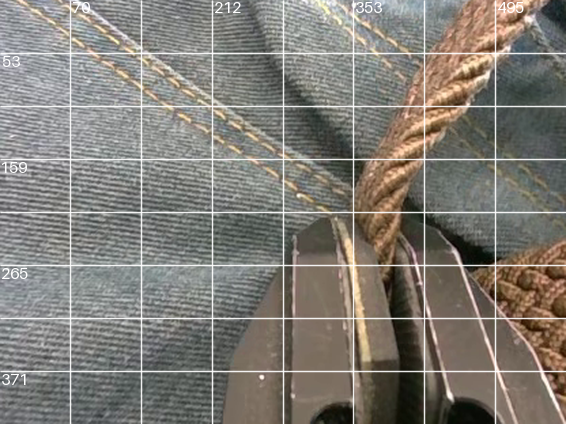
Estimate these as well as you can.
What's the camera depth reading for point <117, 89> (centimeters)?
about 11.8 centimetres

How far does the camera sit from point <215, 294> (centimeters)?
about 9.8 centimetres

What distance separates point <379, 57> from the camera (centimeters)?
about 11.8 centimetres

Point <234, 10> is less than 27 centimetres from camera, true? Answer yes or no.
yes

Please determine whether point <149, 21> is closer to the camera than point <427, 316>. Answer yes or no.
no

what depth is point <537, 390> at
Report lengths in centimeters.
about 5.6 centimetres

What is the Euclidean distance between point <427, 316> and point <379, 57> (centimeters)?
about 7.2 centimetres

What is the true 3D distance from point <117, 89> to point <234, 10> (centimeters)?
about 3.3 centimetres

